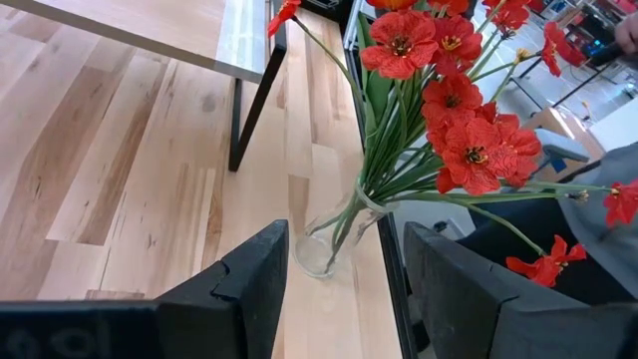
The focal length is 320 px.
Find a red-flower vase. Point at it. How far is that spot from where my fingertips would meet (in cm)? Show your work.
Where the fingertips would meet: pixel (351, 238), depth ≈ 11.0 cm
Red-flower vase: pixel (326, 243), depth ≈ 35.6 cm
Ahead = object depth - fingertip depth = 35.6 - 11.0 = 24.6 cm
Right of the fingertips ≈ -0.5 cm
Down from the fingertips ≈ 4.9 cm
Straight-line distance = √(ahead² + right² + down²) = √(24.6² + (-0.5)² + 4.9²) = 25.1 cm
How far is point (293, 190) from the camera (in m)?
0.429
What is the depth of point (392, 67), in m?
0.161
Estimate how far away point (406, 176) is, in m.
0.242
